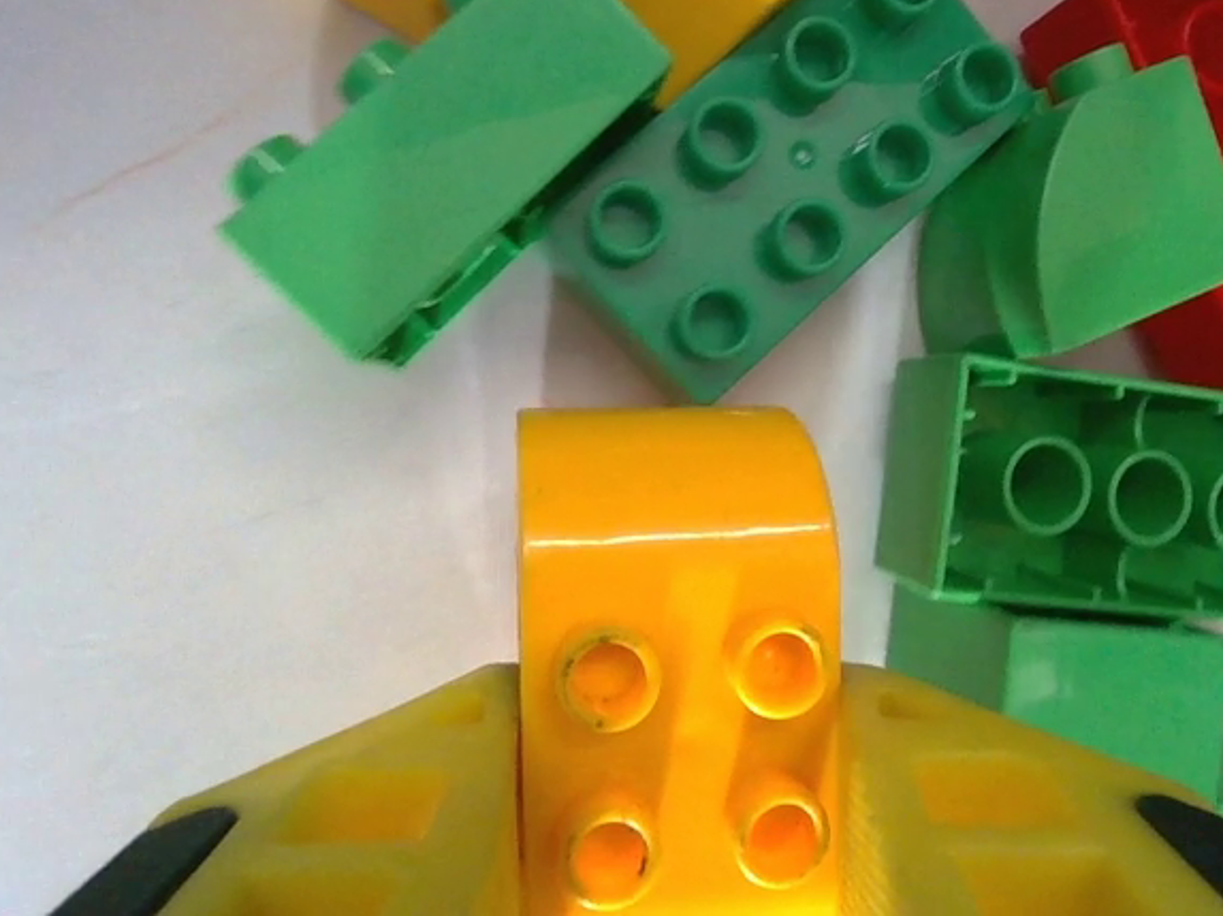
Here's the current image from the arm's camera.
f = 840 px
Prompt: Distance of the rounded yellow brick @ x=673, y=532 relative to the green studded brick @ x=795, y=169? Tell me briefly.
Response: About 5.2 cm apart.

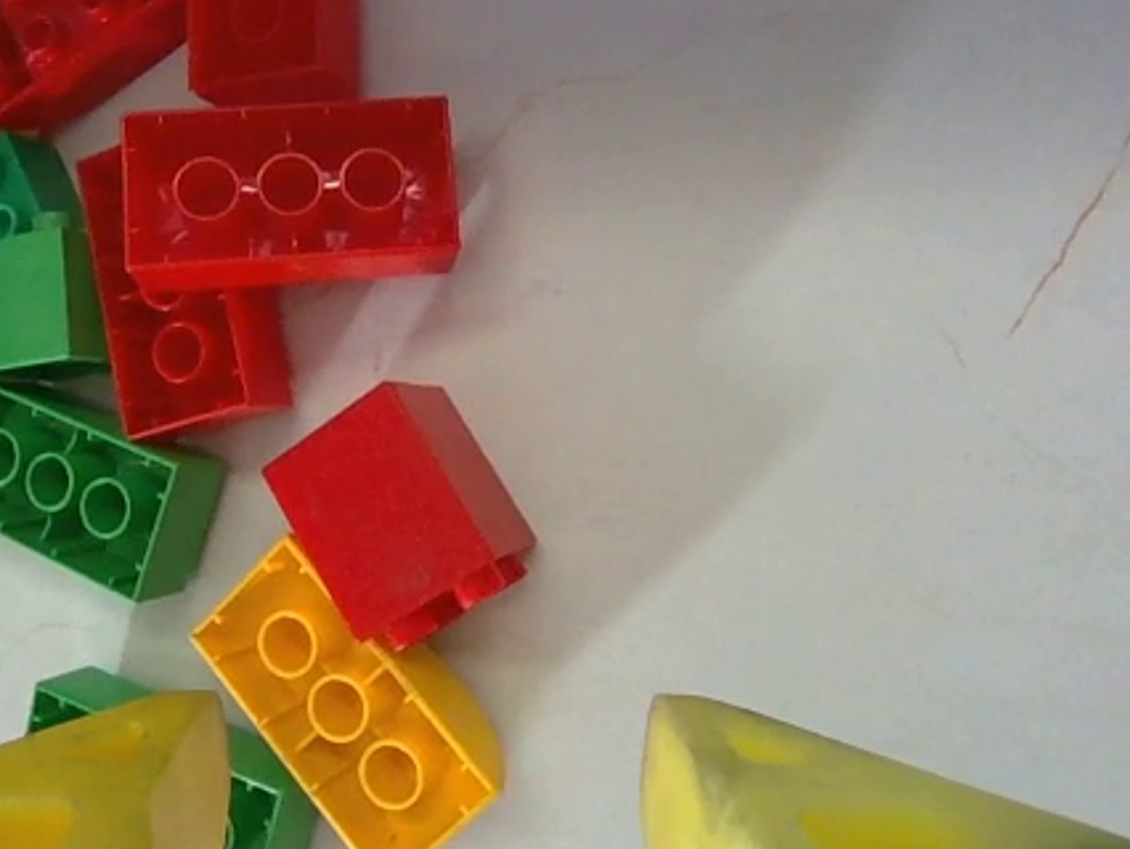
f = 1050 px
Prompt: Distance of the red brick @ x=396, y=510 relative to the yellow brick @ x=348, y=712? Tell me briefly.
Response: About 4.5 cm apart.

